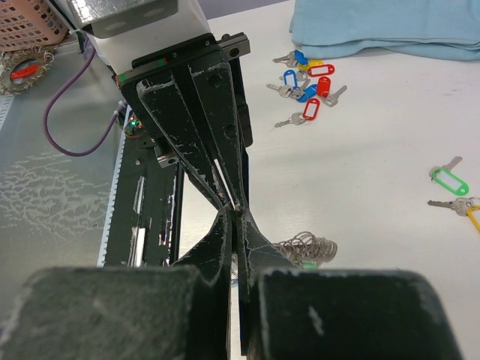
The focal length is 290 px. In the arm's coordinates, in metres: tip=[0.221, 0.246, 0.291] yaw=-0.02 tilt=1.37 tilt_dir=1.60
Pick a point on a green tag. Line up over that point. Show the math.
Green tag: at (455, 185)
Going straight down, the gripper lands at: (282, 287)
Offset right in the image ≈ 0.248 m
Offset up in the image ≈ 0.124 m
Image right, in the arm's axes = (cos(yaw), sin(yaw)) = (cos(-0.02), sin(-0.02)) = (1.000, -0.020)
Image up, in the arm's axes = (-sin(yaw), cos(yaw)) = (0.020, 1.000)
Move = offset right × image right + offset up × image up = 0.248 × (1.000, -0.020) + 0.124 × (0.020, 1.000) = (0.250, 0.119) m
New position = tip + move = (0.221, 0.246) + (0.250, 0.119) = (0.471, 0.365) m
Distance to move = √(0.250² + 0.119²) = 0.277 m
Lined up before moving (within 0.02 m)? 0.277 ≥ 0.02, so no
